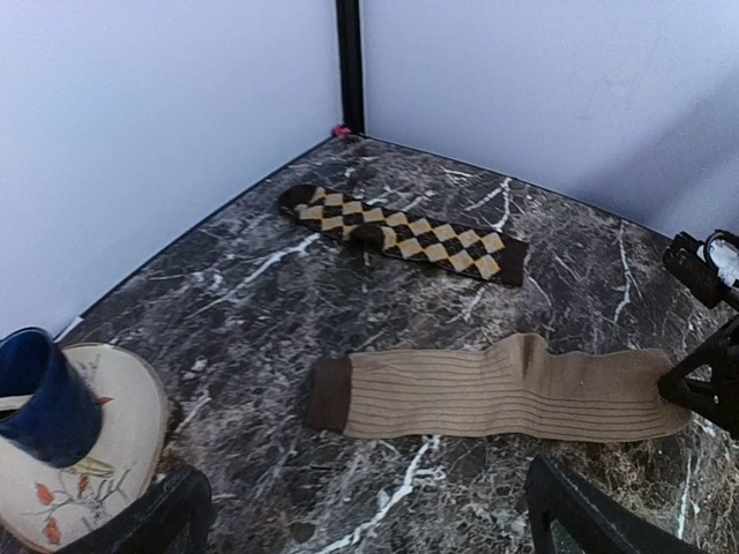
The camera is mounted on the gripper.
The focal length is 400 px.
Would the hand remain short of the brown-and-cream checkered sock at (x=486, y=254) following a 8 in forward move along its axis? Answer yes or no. yes
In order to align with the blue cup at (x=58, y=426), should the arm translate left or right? left
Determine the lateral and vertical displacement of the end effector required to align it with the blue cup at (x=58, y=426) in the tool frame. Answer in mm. 222 mm left / 102 mm down
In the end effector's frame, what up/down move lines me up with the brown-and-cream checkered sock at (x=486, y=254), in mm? 55 mm down
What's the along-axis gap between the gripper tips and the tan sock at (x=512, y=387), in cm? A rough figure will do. about 17 cm
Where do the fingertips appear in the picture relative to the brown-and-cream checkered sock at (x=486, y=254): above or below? below
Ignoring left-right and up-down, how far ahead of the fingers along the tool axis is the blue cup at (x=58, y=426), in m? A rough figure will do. about 0.09 m
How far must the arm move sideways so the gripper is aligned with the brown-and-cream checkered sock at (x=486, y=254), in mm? 131 mm right
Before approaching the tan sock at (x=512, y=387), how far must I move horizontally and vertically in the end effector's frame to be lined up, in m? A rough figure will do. 0.12 m right / 0.11 m down
